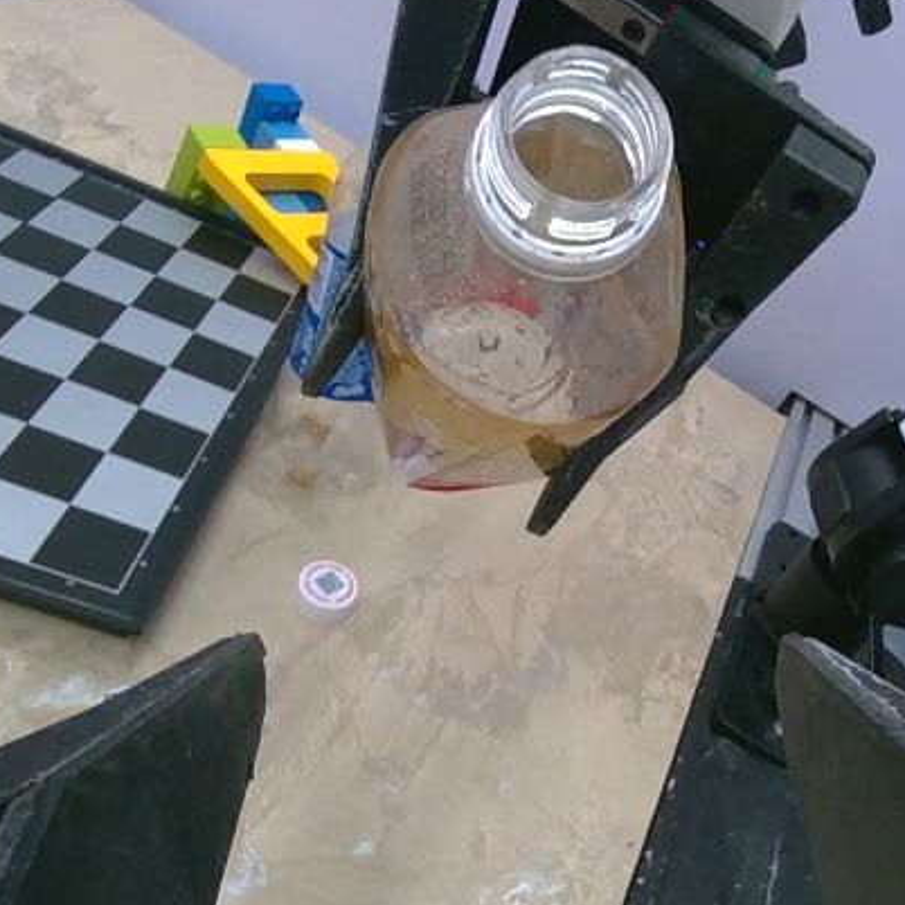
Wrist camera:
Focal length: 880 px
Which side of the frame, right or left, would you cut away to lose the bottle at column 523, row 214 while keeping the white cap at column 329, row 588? Right.
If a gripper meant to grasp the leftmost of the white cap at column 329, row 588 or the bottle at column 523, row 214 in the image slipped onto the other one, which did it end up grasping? The bottle.
